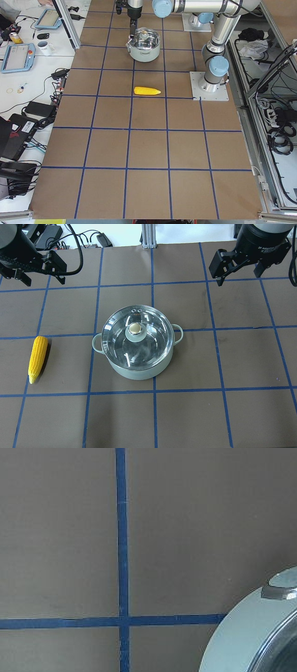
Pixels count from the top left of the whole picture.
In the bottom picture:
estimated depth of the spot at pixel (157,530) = 19.5 inches
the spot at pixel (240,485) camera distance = 20.0 inches
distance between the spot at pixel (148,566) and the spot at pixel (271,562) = 5.0 inches
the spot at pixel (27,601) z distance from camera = 18.7 inches
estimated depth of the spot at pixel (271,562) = 20.0 inches
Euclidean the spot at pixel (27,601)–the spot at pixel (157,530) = 5.9 inches
